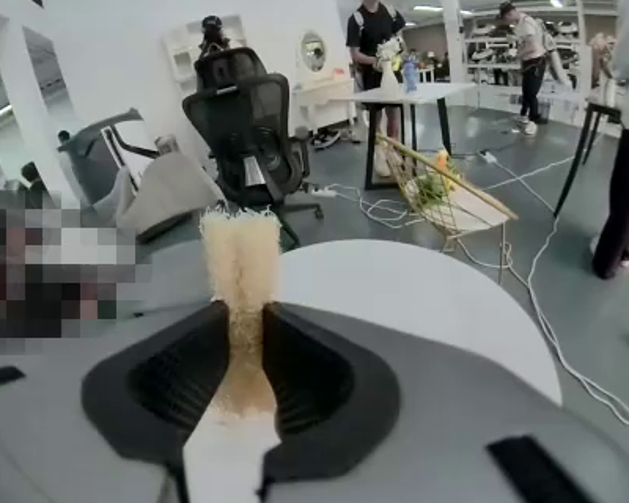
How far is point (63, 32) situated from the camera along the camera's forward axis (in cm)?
87.3

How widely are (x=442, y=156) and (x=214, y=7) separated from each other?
118.14 inches

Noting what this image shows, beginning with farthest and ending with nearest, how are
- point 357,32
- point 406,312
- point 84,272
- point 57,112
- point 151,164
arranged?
point 57,112 → point 357,32 → point 151,164 → point 406,312 → point 84,272

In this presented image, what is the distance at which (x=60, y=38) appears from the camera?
894 millimetres

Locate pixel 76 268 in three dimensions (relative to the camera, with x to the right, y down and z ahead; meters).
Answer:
(-0.143, 0.021, 0.103)

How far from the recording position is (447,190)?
817 mm

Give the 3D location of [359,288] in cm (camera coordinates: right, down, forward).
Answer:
(7.0, 5.8, 38.8)

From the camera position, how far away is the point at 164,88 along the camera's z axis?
1.888 metres

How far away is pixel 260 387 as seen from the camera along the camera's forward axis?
0.414 feet

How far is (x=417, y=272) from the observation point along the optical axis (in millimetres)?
392

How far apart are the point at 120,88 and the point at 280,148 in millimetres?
2357

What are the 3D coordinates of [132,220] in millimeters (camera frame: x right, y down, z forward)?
(-743, -93, 792)

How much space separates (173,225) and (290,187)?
1246mm

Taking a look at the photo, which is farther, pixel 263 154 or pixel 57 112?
pixel 57 112

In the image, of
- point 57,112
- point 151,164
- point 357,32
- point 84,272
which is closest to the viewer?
point 84,272

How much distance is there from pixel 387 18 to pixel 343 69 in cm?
193.4

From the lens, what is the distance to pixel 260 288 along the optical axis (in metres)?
0.107

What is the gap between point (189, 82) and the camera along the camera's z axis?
6.521 feet

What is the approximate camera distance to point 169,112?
2061 mm

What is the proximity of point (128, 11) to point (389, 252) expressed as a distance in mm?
3356

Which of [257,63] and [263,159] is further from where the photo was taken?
[263,159]

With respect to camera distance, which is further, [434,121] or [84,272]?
[434,121]

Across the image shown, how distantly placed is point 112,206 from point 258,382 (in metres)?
1.331
